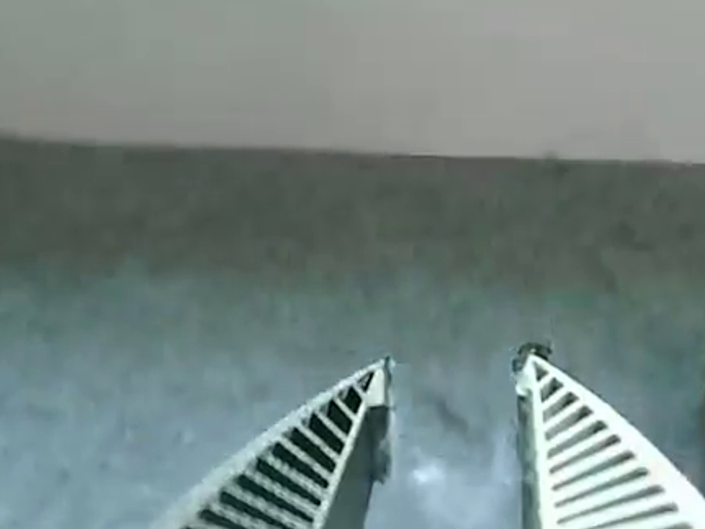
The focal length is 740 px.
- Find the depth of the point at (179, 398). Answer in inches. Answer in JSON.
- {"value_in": 14.7}
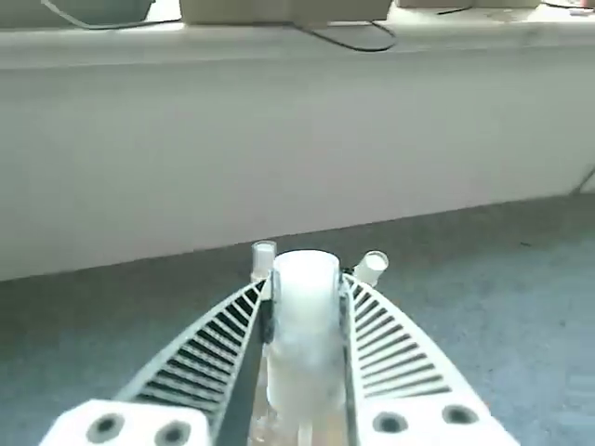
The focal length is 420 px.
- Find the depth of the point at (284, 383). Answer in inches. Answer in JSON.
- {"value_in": 5.3}
